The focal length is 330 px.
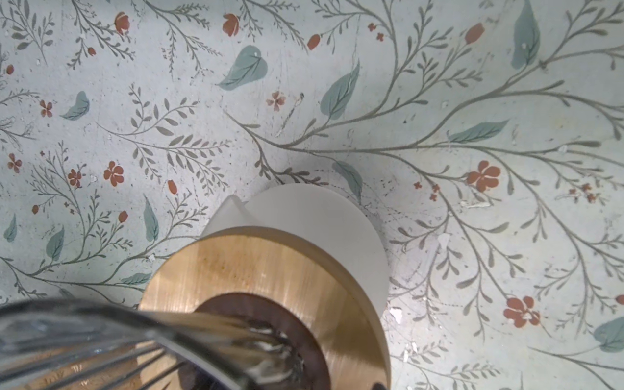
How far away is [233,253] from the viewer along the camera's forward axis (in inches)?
4.40

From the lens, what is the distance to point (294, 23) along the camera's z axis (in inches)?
7.62

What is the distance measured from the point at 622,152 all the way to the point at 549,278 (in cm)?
6.8

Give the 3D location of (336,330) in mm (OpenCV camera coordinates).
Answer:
(8, 41, 104)

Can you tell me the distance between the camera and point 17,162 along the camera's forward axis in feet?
0.880

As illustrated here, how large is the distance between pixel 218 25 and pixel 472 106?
0.504 feet

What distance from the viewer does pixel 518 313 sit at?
179 millimetres

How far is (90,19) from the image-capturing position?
0.231 m

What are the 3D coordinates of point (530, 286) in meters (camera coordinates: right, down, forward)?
(0.122, 0.048, 0.175)

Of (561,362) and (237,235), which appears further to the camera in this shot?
(561,362)

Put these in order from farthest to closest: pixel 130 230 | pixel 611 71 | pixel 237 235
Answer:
pixel 130 230, pixel 611 71, pixel 237 235

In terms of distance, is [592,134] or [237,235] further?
[592,134]

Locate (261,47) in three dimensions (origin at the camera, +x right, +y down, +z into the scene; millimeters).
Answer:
(-29, -81, 201)

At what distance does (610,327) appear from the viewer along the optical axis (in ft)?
0.545

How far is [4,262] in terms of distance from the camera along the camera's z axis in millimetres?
290

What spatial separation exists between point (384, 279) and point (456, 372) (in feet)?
0.234

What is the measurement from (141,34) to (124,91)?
37mm

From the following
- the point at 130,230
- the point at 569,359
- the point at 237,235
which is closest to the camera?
the point at 237,235

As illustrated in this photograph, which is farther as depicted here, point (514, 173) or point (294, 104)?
point (294, 104)

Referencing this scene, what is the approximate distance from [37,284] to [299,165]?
0.820 feet

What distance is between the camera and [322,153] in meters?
0.199

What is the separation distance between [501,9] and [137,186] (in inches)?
9.63

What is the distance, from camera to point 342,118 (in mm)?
193
